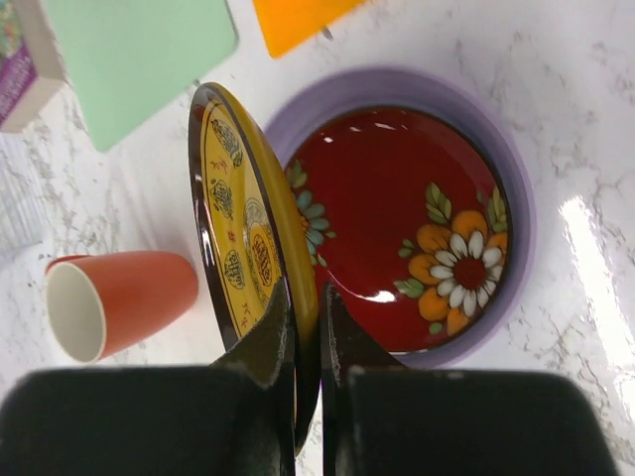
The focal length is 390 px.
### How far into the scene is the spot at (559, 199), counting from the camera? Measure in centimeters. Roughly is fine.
22

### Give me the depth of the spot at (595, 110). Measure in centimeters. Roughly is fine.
20

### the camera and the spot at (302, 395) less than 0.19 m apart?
yes

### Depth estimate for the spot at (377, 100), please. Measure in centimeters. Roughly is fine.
24

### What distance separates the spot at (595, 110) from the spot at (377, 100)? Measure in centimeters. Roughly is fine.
12

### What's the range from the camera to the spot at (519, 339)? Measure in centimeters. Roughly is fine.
24

